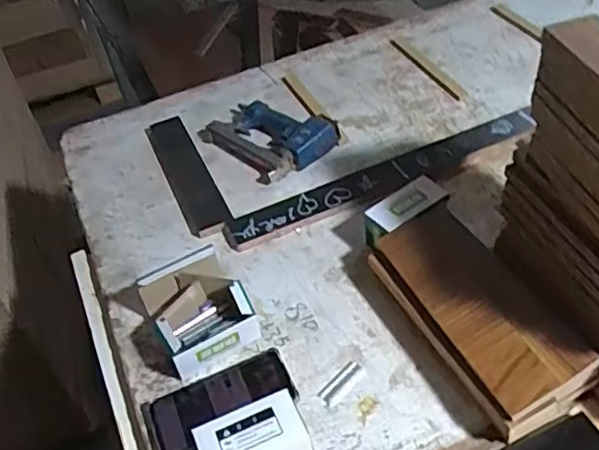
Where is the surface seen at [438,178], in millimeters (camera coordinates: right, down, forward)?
(213, -70, 959)

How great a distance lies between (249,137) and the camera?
105.0 centimetres

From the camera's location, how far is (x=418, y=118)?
3.562 ft

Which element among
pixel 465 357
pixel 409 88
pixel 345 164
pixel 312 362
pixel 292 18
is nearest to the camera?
pixel 465 357

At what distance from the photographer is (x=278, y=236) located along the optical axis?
0.906 meters

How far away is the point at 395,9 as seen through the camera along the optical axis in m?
2.680

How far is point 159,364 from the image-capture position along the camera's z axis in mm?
768

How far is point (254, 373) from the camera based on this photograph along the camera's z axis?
0.745 meters

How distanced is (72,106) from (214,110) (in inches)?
60.78

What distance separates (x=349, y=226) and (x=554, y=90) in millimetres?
356

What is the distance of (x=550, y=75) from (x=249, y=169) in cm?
48.3

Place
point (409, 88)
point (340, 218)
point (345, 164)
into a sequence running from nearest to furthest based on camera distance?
point (340, 218)
point (345, 164)
point (409, 88)

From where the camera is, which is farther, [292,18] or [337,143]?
[292,18]

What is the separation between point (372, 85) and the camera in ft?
3.799

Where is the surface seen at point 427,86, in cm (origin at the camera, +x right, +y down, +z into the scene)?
(23.1, -25.1, 113.2)

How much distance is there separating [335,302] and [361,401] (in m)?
0.148

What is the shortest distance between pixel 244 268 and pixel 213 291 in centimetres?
7.4

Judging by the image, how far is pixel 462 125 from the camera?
106.4 centimetres

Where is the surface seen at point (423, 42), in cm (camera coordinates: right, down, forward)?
(25.1, -37.0, 127.0)

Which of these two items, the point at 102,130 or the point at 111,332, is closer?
the point at 111,332

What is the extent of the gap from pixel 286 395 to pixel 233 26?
2.401 metres

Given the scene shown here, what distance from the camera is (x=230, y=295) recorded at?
790mm

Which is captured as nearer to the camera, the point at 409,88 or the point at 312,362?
the point at 312,362
